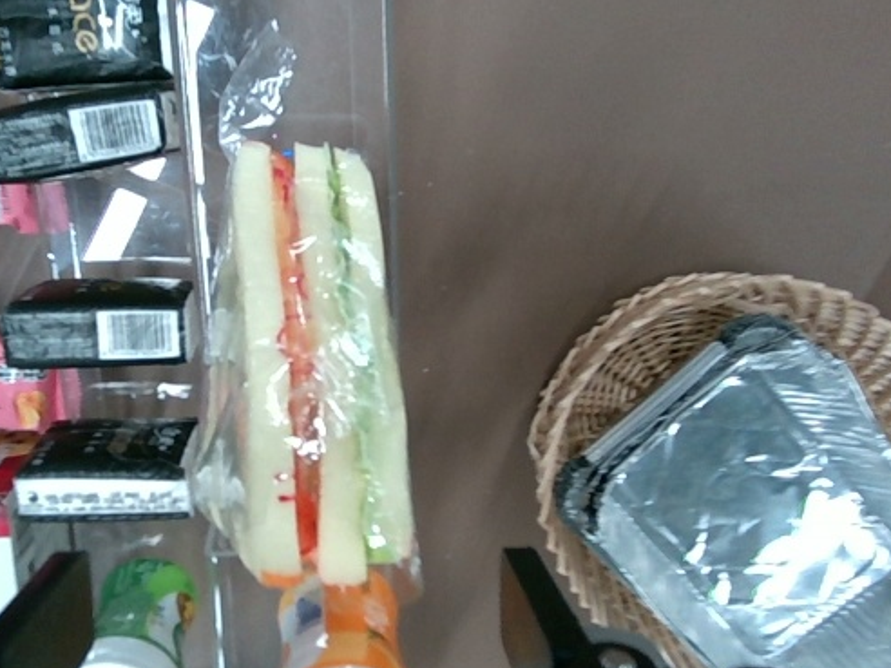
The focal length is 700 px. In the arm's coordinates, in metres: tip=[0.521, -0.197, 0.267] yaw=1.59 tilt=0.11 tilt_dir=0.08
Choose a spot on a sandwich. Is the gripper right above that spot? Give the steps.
Sandwich: at (312, 370)
Spot straight below the gripper: (308, 496)
Gap right in the picture ≈ 0.000 m
Gap up in the picture ≈ 0.026 m
Picture right, in the arm's axes = (cos(yaw), sin(yaw)) = (cos(1.59), sin(1.59)) = (-0.019, 1.000)
Picture up, in the arm's axes = (-sin(yaw), cos(yaw)) = (-1.000, -0.019)
Move = gap right × picture right + gap up × picture up = 0.000 × (-0.019, 1.000) + 0.026 × (-1.000, -0.019) = (-0.026, 0.000) m
Goal = tip + move = (0.521, -0.197) + (-0.026, 0.000) = (0.495, -0.197) m
Distance to move = √((-0.026)² + 0.000²) = 0.026 m
Lined up (within 0.02 m)? 0.026 ≥ 0.02, so no
